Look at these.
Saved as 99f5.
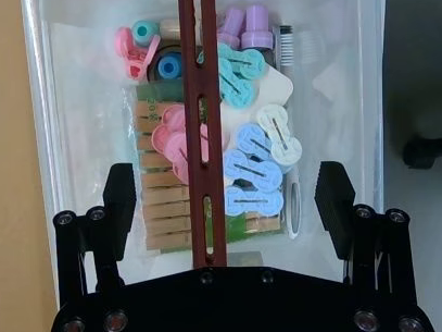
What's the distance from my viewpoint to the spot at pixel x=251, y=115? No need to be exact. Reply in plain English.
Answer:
The distance from the camera to the spot at pixel x=251, y=115 comes out to 365 mm.
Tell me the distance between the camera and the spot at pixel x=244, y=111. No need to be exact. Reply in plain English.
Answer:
Looking through the camera, the spot at pixel x=244, y=111 is about 363 mm away.
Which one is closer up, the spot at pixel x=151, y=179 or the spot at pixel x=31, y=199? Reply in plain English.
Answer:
Comparing how far the spot at pixel x=151, y=179 and the spot at pixel x=31, y=199 are from the camera, the nearer is the spot at pixel x=151, y=179.
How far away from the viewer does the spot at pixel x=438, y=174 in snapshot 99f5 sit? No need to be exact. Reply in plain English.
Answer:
The distance from the camera to the spot at pixel x=438, y=174 in snapshot 99f5 is 966 mm.
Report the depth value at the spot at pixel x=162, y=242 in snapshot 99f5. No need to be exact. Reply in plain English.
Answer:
The spot at pixel x=162, y=242 in snapshot 99f5 sits 385 mm from the camera.
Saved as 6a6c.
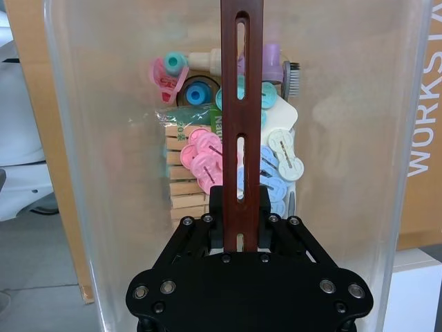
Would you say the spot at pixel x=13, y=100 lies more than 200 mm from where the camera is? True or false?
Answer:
true
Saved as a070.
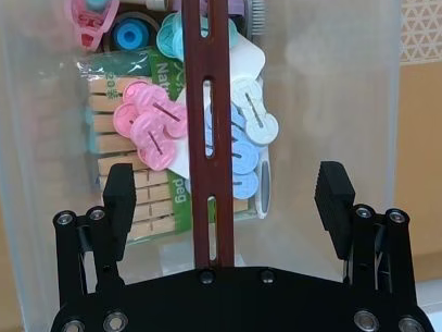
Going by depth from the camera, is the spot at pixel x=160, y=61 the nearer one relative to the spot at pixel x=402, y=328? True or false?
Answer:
false
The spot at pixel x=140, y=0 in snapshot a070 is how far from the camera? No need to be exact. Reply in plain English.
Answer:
The estimated depth of the spot at pixel x=140, y=0 in snapshot a070 from the camera is 302 mm.
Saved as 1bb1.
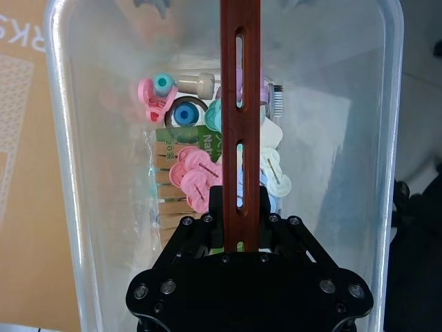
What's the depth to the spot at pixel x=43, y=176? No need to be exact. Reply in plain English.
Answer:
From the lens, the spot at pixel x=43, y=176 is about 466 mm away.
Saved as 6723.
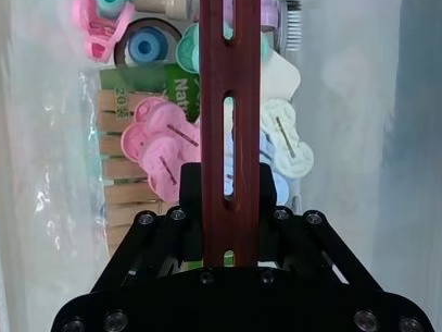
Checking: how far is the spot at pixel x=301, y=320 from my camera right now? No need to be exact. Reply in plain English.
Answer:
The spot at pixel x=301, y=320 is at a depth of 115 mm.
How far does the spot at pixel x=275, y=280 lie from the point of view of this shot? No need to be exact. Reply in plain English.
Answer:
In camera coordinates, the spot at pixel x=275, y=280 has a depth of 125 mm.
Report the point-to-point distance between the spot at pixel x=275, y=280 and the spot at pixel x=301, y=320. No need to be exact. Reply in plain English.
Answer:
As the crow flies, the spot at pixel x=275, y=280 to the spot at pixel x=301, y=320 is 14 mm.
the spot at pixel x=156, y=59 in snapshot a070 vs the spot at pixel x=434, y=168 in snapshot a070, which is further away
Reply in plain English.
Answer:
In terms of distance to the camera, between the spot at pixel x=156, y=59 in snapshot a070 and the spot at pixel x=434, y=168 in snapshot a070 the larger belongs to the spot at pixel x=434, y=168 in snapshot a070.
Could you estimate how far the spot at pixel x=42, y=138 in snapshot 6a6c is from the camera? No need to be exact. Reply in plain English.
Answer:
The camera depth at the spot at pixel x=42, y=138 in snapshot 6a6c is 315 mm.
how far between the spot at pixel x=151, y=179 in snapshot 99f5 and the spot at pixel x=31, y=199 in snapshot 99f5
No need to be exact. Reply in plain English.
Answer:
A string stretched from the spot at pixel x=151, y=179 in snapshot 99f5 to the spot at pixel x=31, y=199 in snapshot 99f5 would measure 171 mm.
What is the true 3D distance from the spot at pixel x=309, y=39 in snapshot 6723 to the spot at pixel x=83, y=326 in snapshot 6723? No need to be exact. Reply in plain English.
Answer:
The distance separating the spot at pixel x=309, y=39 in snapshot 6723 and the spot at pixel x=83, y=326 in snapshot 6723 is roughly 259 mm.
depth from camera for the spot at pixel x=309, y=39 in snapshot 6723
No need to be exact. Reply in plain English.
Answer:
The depth of the spot at pixel x=309, y=39 in snapshot 6723 is 309 mm.
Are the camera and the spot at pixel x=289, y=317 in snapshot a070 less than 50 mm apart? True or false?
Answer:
false
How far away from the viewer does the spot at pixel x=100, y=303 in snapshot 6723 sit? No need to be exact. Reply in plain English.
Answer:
The spot at pixel x=100, y=303 in snapshot 6723 has a depth from the camera of 117 mm.
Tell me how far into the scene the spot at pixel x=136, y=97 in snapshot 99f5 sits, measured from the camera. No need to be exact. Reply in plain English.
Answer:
The spot at pixel x=136, y=97 in snapshot 99f5 has a depth from the camera of 362 mm.
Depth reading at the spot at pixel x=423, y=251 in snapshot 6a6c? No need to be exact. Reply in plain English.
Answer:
From where the picture was taken, the spot at pixel x=423, y=251 in snapshot 6a6c is about 443 mm away.
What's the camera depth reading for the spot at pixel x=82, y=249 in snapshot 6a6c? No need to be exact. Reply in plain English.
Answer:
The distance from the camera to the spot at pixel x=82, y=249 in snapshot 6a6c is 354 mm.
